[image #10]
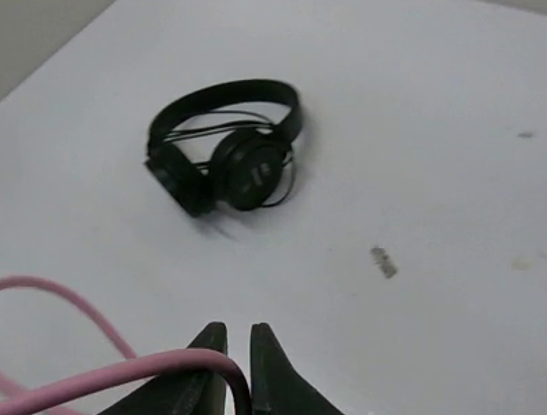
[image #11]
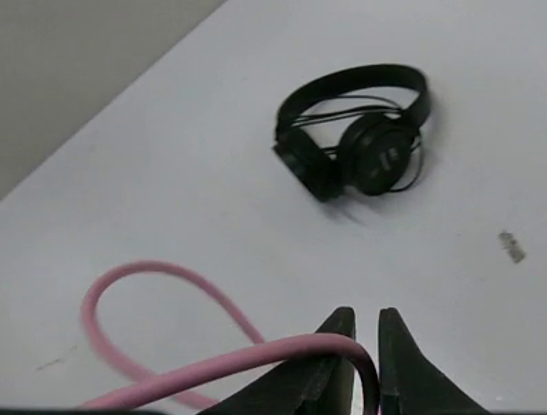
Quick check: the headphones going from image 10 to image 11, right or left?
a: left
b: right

b

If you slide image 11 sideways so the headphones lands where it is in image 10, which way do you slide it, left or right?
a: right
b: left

b

